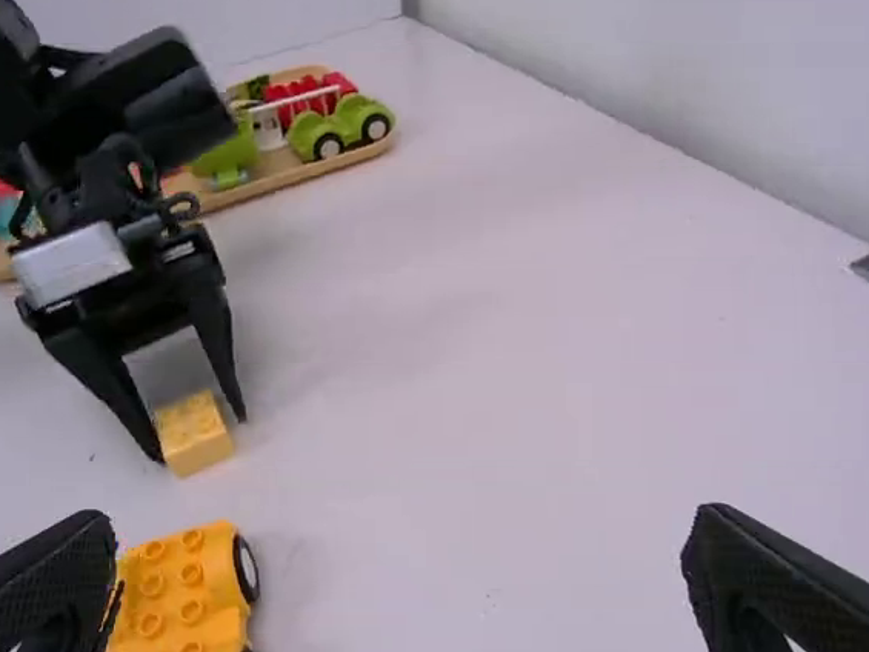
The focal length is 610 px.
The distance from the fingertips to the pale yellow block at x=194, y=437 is 23.8 centimetres.
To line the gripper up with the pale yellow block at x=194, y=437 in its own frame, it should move 10.6 centimetres to the left and 11.4 centimetres down.
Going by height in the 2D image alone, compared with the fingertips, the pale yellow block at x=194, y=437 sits higher.
